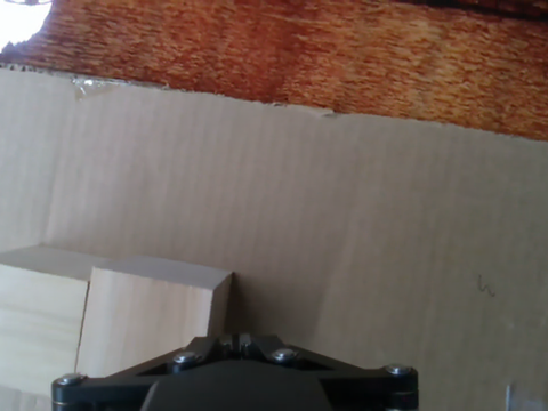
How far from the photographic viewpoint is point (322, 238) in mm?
287

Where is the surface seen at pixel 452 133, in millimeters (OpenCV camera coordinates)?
(96, -39, 283)

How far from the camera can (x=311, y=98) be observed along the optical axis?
292mm

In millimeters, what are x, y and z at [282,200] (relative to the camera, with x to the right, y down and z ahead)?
(5, -3, 289)

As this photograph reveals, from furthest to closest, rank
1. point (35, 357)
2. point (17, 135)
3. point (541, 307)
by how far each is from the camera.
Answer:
1. point (17, 135)
2. point (541, 307)
3. point (35, 357)

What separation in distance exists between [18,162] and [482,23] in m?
0.274

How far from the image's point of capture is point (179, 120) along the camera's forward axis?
294 mm

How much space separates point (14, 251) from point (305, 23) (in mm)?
202

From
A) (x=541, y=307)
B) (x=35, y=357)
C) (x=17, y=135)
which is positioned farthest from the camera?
(x=17, y=135)

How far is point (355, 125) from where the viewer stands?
0.942 ft

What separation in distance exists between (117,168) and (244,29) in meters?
0.109

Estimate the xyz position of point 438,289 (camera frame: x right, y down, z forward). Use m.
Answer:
(0.088, 0.045, 0.283)

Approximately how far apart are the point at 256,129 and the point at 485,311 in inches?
6.18

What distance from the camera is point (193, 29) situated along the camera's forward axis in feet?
0.971

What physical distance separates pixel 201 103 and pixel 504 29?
0.553 feet

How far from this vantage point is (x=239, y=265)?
0.290 metres

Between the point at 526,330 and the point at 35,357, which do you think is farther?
the point at 526,330

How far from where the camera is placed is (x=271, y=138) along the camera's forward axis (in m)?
0.290

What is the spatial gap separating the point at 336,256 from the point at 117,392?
0.594ft

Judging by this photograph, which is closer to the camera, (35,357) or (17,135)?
(35,357)

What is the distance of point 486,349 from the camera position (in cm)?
28.2

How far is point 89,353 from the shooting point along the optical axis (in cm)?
22.9
